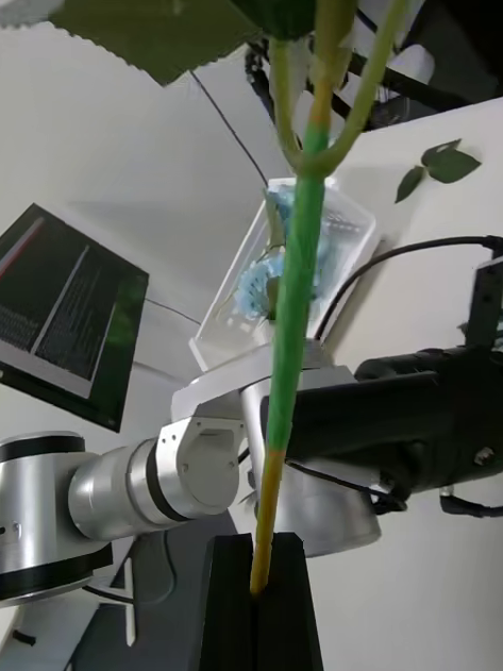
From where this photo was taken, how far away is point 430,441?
0.214m

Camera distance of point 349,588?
0.453m

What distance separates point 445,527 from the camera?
0.389m

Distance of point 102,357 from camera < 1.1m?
No

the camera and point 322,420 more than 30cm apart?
No

